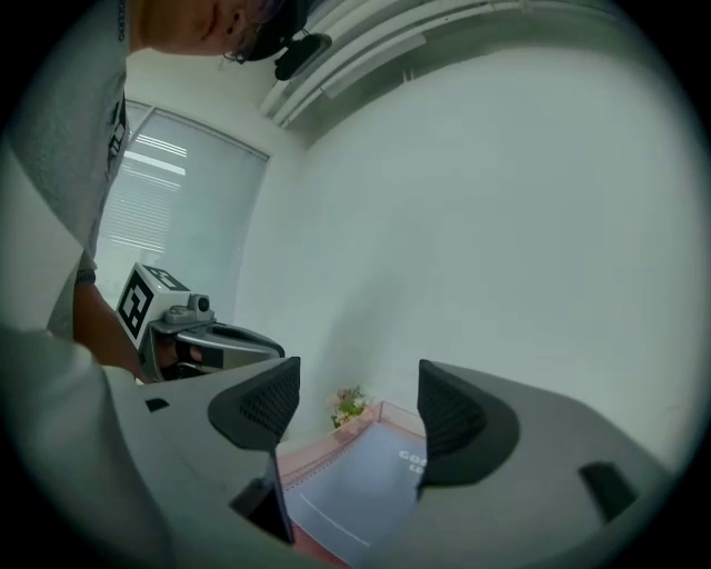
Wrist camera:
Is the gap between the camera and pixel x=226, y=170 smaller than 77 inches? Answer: Yes.
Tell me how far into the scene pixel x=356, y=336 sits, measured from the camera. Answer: 23.1 inches.
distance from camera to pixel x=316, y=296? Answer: 29.7 inches.
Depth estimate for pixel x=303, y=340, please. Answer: 28.5 inches.
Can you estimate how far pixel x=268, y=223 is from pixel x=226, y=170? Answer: 20.0 inches.
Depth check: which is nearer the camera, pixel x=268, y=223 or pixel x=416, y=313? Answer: Pixel x=416, y=313.
